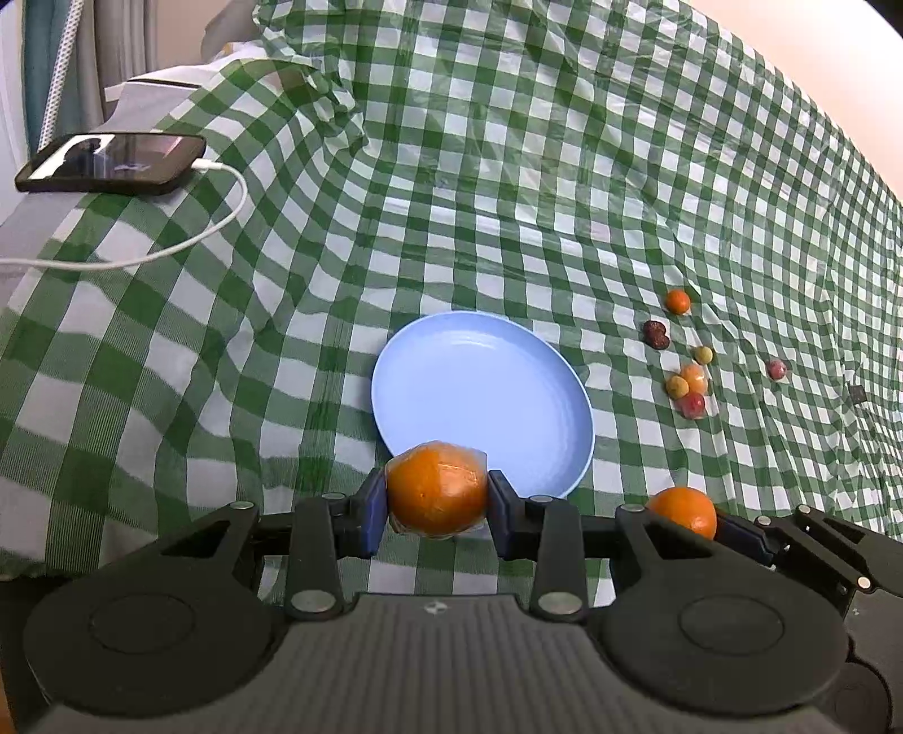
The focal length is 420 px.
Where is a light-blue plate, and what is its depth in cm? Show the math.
Position in the image: (465, 378)
Endpoints: (376, 363), (593, 432)
Size in pixels = √((593 - 376)² + (432 - 363)²) = 228 px
Physical size ≈ 19.7 cm
Distance from the camera = focal length × physical size / size in pixels = 420 × 19.7 / 228 = 36.3 cm
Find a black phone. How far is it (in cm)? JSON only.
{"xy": [133, 164], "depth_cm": 20.6}
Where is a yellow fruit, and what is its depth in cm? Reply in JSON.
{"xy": [675, 385], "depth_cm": 42.6}
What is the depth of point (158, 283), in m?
0.213
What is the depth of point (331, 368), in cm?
34.4
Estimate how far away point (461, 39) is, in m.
0.450
